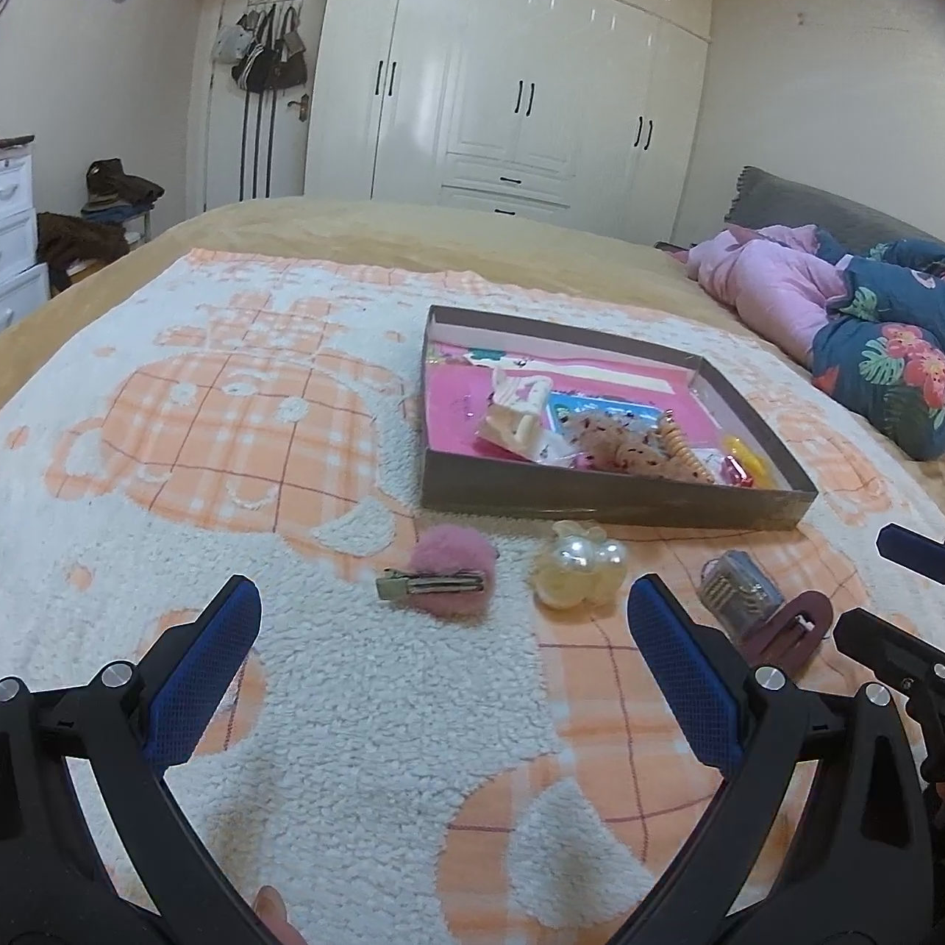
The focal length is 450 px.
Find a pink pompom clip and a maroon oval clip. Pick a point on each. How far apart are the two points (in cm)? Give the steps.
Pink pompom clip: at (446, 581), depth ≈ 18.2 cm
Maroon oval clip: at (796, 629), depth ≈ 17.9 cm
Offset in the image plane ≈ 19.8 cm
Depth offset = 18.2 - 17.9 = 0.3 cm
Straight-line distance = √(offset in the image plane² + depth offset²) = √(19.8² + 0.3²) = 19.8 cm
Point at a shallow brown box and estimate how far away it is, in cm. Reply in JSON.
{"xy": [604, 504], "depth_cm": 25.0}
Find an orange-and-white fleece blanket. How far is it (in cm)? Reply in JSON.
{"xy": [222, 445], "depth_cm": 25.9}
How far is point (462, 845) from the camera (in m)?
0.110
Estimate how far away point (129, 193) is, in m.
1.475
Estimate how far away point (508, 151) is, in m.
2.187
